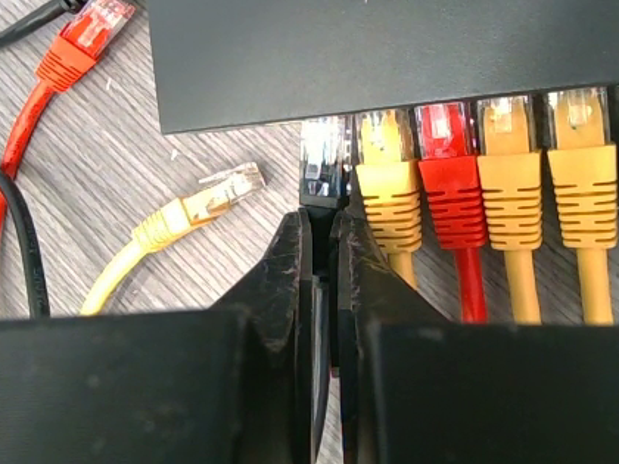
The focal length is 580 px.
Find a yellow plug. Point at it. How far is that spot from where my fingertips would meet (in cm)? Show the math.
Where the fingertips would meet: pixel (331, 231), depth ≈ 14.9 cm
Yellow plug: pixel (584, 170), depth ≈ 11.9 cm
Ahead = object depth - fingertip depth = 11.9 - 14.9 = -3.0 cm
Right of the fingertips ≈ 5.3 cm
Down from the fingertips ≈ -1.6 cm
Distance = sqrt(ahead^2 + right^2 + down^2) = sqrt((-3.0)^2 + 5.3^2 + (-1.6)^2) = 6.3 cm
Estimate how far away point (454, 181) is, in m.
0.130
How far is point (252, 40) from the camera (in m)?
0.137
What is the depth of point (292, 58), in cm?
13.4
